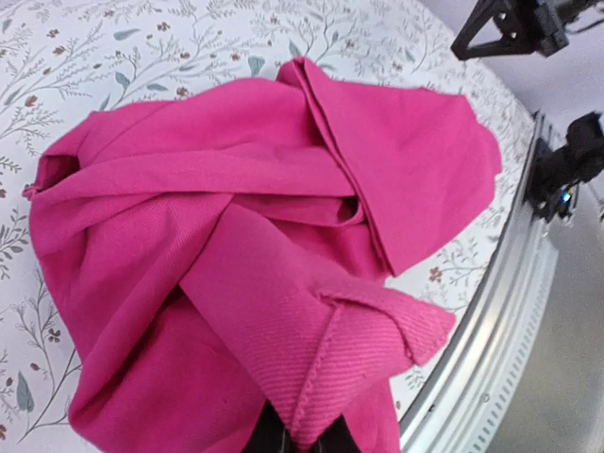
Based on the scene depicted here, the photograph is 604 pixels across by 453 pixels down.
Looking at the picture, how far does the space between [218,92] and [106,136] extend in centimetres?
8.4

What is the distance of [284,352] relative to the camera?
0.083 meters

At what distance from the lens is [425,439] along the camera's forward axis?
249 mm

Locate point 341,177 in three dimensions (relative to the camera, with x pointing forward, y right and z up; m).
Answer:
(0.238, 0.031, 0.033)

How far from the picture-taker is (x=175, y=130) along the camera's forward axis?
191 mm

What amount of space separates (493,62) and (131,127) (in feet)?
2.222

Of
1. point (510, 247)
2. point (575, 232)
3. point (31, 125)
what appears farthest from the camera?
point (575, 232)

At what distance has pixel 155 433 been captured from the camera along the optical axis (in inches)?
5.77

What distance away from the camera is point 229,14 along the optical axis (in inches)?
13.46

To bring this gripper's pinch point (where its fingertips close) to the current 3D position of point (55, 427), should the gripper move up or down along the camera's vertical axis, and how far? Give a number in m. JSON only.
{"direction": "down", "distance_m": 0.106}

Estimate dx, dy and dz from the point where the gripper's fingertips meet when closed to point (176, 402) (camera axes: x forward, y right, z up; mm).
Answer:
(56, -68, -47)

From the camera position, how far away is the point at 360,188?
24.3 centimetres

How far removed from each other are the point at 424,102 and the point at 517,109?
35.9cm

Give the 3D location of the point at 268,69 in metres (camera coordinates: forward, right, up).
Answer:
(0.329, -0.034, 0.170)

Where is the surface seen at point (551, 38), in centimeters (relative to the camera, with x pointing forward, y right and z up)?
(18.8, 22.0, 16.0)

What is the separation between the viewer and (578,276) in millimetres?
414

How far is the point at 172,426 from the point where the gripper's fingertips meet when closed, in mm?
107

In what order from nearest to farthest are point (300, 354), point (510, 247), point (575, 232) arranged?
1. point (300, 354)
2. point (510, 247)
3. point (575, 232)

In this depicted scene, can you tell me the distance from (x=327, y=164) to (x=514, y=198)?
0.340 metres

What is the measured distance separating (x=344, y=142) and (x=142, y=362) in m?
0.215

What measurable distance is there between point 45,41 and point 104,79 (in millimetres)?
118

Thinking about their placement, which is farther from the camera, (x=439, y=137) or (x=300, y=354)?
(x=439, y=137)

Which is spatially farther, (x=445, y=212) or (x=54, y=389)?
(x=445, y=212)

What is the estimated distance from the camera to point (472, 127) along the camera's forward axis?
0.325 m

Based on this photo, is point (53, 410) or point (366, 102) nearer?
point (53, 410)

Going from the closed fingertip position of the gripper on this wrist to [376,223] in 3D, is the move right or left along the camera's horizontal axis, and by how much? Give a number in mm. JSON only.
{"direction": "right", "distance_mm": 58}

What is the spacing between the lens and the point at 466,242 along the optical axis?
34.0cm
